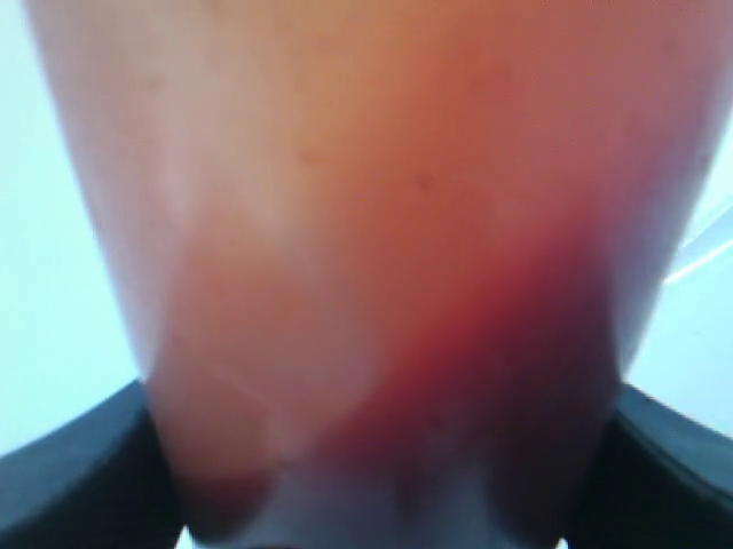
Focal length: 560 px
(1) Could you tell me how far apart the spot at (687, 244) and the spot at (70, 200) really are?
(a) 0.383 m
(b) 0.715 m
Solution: a
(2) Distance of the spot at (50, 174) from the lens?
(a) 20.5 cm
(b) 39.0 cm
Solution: b
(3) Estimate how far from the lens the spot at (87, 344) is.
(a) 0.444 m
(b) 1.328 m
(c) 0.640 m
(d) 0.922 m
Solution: a
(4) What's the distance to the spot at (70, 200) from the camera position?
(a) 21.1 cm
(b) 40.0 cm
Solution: b
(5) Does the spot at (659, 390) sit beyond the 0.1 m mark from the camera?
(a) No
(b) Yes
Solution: b
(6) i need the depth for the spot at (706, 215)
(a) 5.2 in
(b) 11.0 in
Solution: b
